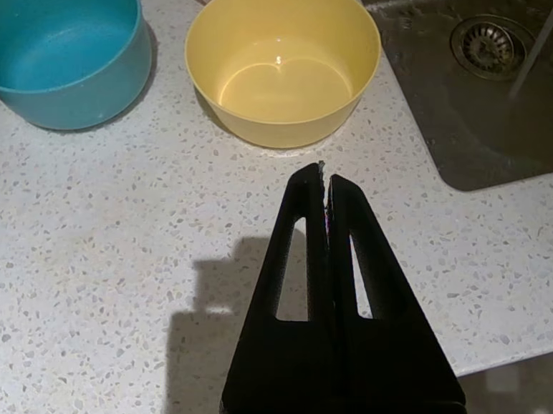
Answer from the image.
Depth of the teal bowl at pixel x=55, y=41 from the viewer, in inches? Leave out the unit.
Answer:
12.9
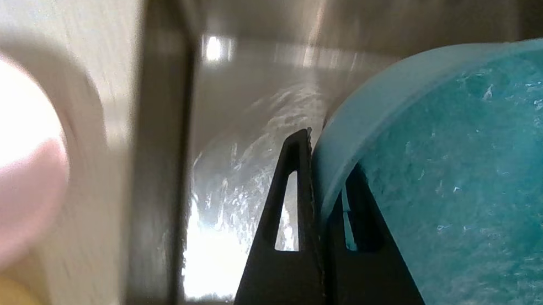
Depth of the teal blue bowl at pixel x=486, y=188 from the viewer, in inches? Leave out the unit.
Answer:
5.8
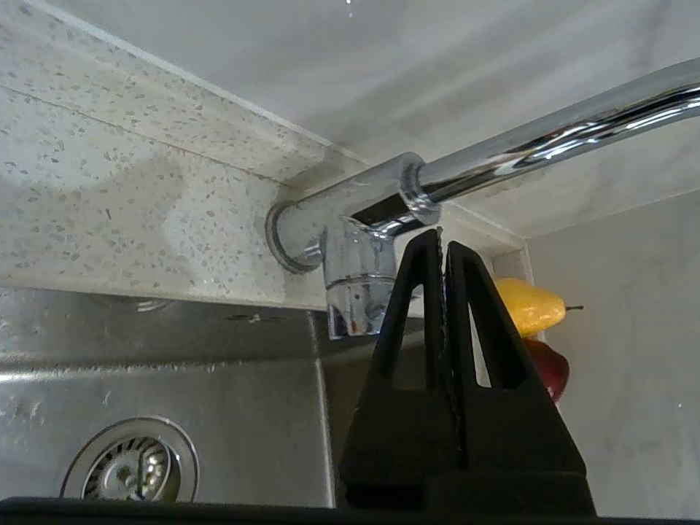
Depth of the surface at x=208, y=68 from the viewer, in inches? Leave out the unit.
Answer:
10.1
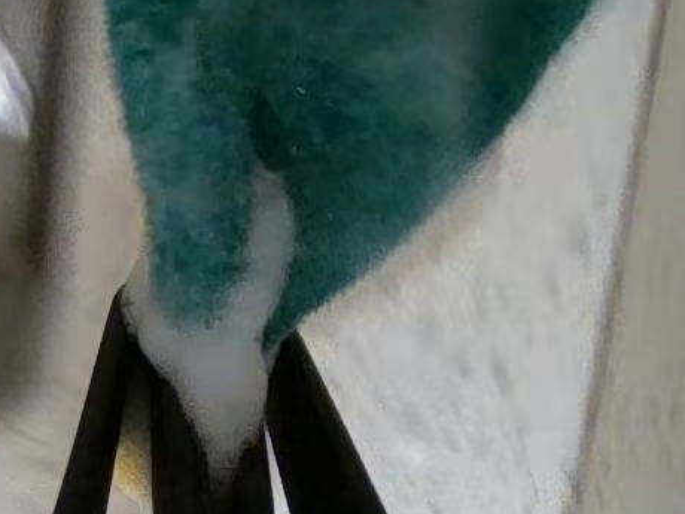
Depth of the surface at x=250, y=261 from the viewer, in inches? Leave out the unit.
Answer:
3.8
